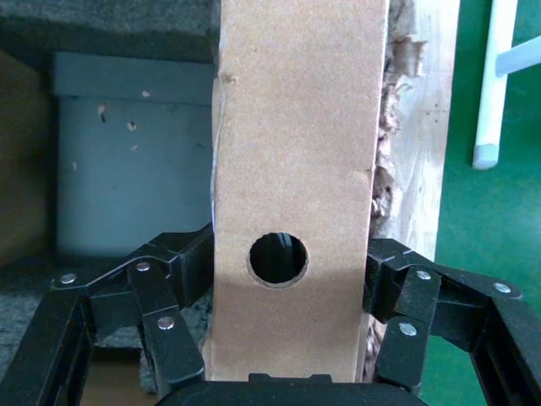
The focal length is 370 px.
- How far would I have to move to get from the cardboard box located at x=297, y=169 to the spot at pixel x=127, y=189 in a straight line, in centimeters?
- It's about 30.9 cm.
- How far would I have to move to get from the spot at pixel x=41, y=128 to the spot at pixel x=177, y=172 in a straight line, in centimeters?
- It's about 16.0 cm.
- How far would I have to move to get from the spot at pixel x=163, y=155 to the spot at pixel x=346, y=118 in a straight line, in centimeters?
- It's about 29.9 cm.
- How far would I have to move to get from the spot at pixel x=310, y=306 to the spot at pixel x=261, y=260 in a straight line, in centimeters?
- It's about 2.3 cm.
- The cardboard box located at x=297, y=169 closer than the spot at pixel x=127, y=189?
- yes
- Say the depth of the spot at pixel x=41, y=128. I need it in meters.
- It's roughly 0.389 m from the lens.
